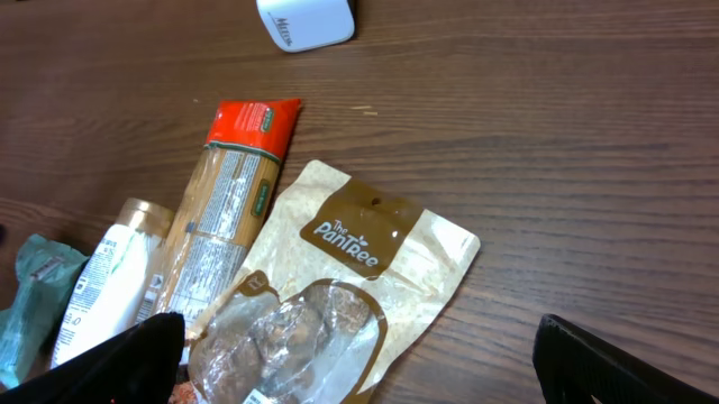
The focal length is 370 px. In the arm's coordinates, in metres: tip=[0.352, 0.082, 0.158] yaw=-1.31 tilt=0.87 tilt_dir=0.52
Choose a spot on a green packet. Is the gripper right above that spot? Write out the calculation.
Green packet: pixel (48, 263)
Going straight down, the gripper lands at: (430, 346)
Error right in the picture ~ -0.354 m
Error up in the picture ~ 0.074 m
Picture right, in the arm's axes = (cos(yaw), sin(yaw)) = (cos(-1.31), sin(-1.31)) = (0.258, -0.966)
Picture up, in the arm's axes = (-sin(yaw), cos(yaw)) = (0.966, 0.258)
Move = error right * picture right + error up * picture up = -0.354 * (0.258, -0.966) + 0.074 * (0.966, 0.258) = (-0.020, 0.361) m
New position = tip + move = (0.352, 0.082) + (-0.020, 0.361) = (0.332, 0.443) m
Length of the move = sqrt((-0.020)**2 + 0.361**2) = 0.362 m
Lined up (within 0.02 m)? 0.362 >= 0.02, so no
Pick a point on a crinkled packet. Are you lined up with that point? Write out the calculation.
Crinkled packet: pixel (345, 282)
Going straight down, the gripper lands at: (430, 346)
Error right in the picture ~ -0.049 m
Error up in the picture ~ 0.040 m
Picture right, in the arm's axes = (cos(yaw), sin(yaw)) = (cos(-1.31), sin(-1.31)) = (0.258, -0.966)
Picture up, in the arm's axes = (-sin(yaw), cos(yaw)) = (0.966, 0.258)
Move = error right * picture right + error up * picture up = -0.049 * (0.258, -0.966) + 0.040 * (0.966, 0.258) = (0.026, 0.058) m
New position = tip + move = (0.352, 0.082) + (0.026, 0.058) = (0.378, 0.140) m
Length of the move = sqrt(0.026**2 + 0.058**2) = 0.064 m
Lined up (within 0.02 m)? 0.064 >= 0.02, so no
